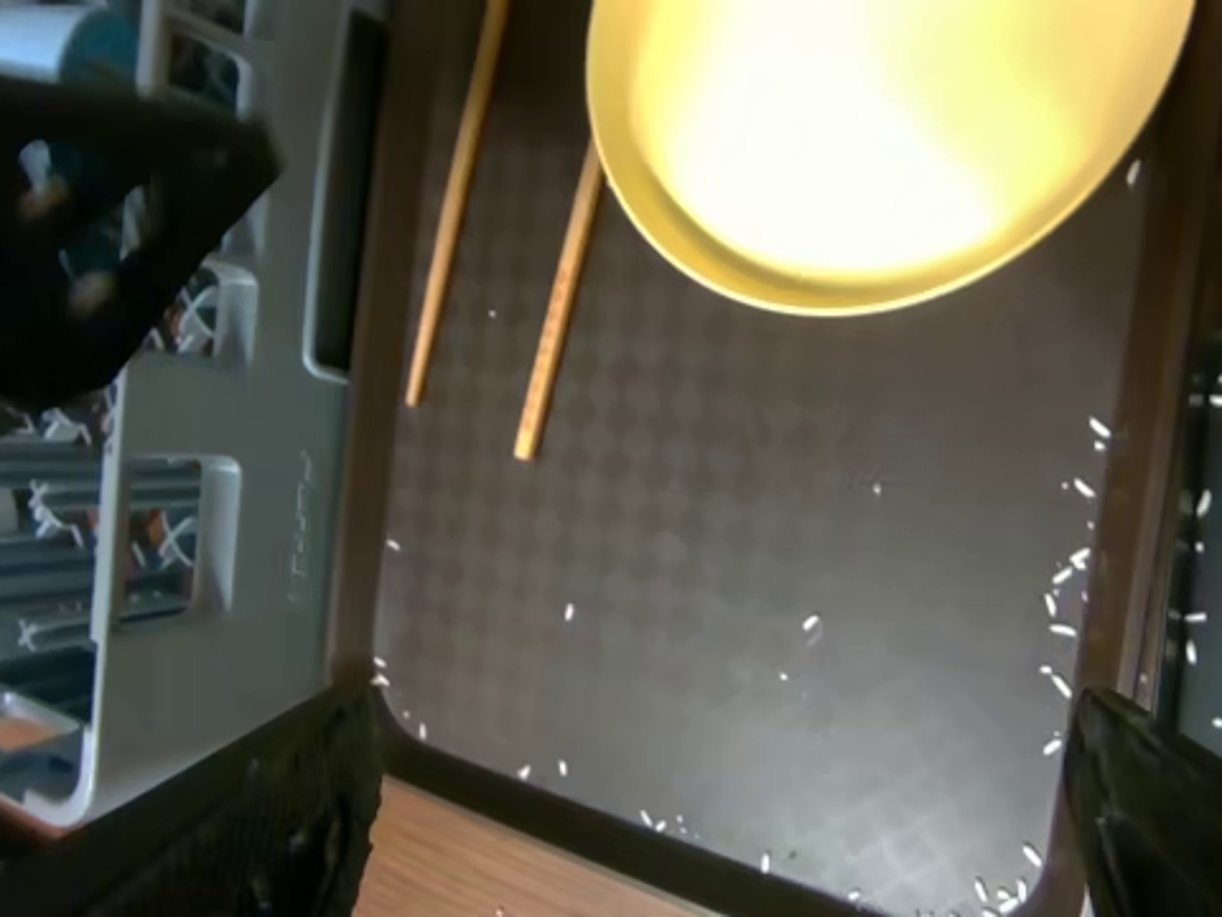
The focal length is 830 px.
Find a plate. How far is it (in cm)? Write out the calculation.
Position in the image: (887, 128)
Opposite edges: (602, 159), (1118, 159)
Apparent size = 1118 - 602 = 516 px
Physical size: about 16.1 cm
Depth = focal length * physical size / apparent size = 830 * 16.1 / 516 = 25.9 cm
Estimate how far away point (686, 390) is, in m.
0.291
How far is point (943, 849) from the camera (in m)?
0.254
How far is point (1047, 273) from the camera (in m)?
0.241
